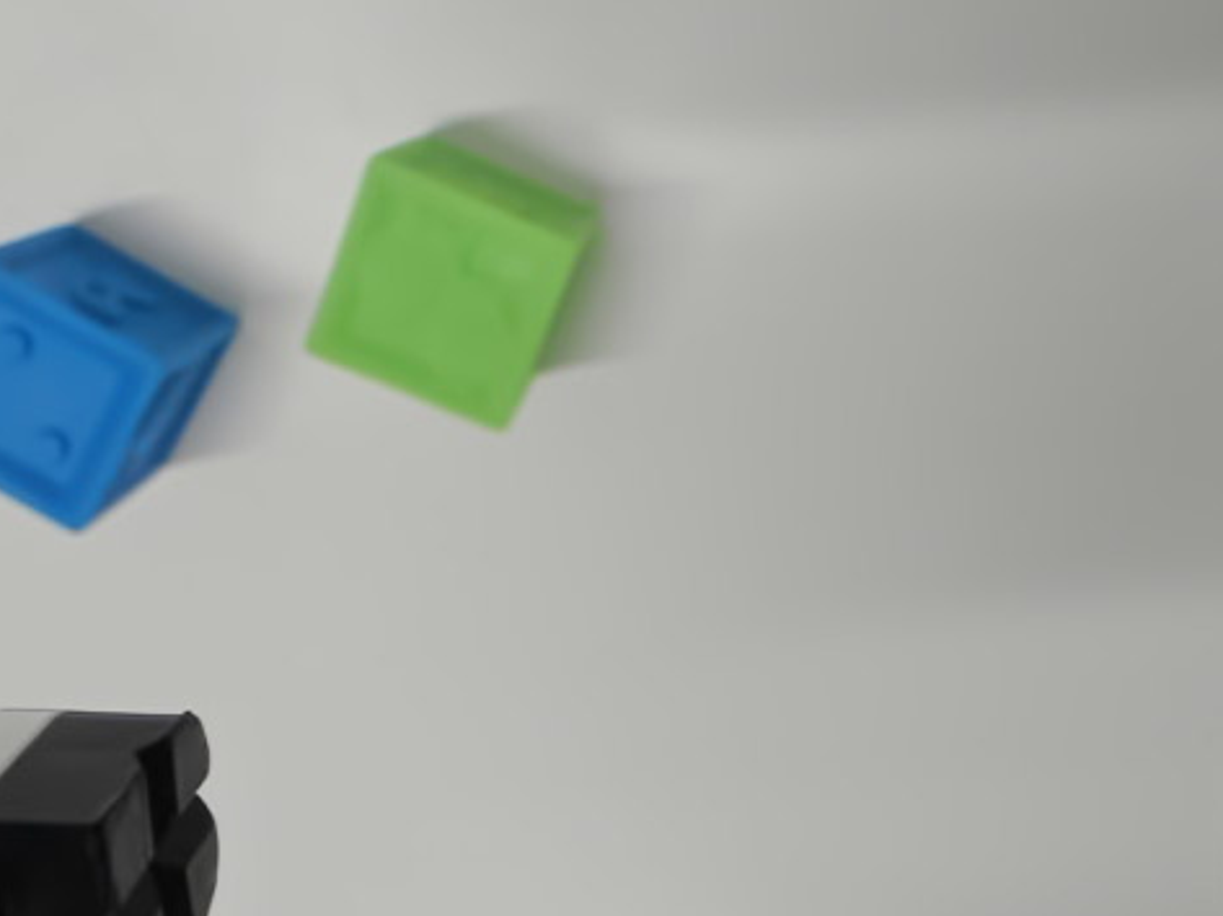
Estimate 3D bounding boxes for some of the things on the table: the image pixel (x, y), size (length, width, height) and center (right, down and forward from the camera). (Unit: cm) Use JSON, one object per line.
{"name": "green cube", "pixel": [453, 272], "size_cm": [5.8, 5.5, 5.3], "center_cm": [-3.8, -5.1, 35.8]}

